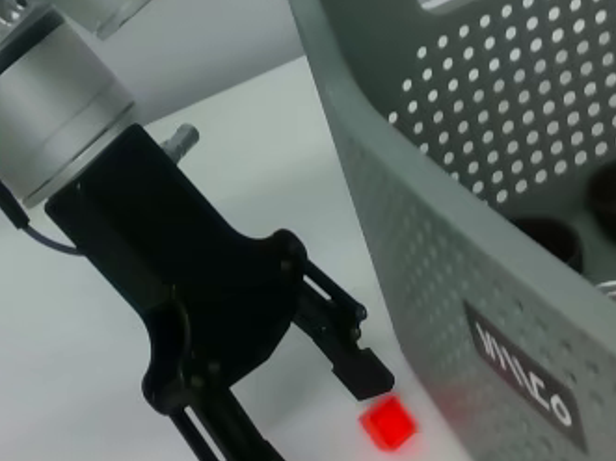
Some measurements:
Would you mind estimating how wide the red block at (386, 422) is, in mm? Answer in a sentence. The red block at (386, 422) measures 18 mm across.
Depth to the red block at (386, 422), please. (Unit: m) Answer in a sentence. The red block at (386, 422) sits 0.447 m from the camera.
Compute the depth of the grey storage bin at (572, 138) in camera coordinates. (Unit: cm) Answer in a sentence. The distance from the camera to the grey storage bin at (572, 138) is 49.8 cm.
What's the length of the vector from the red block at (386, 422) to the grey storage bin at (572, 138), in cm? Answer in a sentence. From the red block at (386, 422) to the grey storage bin at (572, 138) it is 15.5 cm.
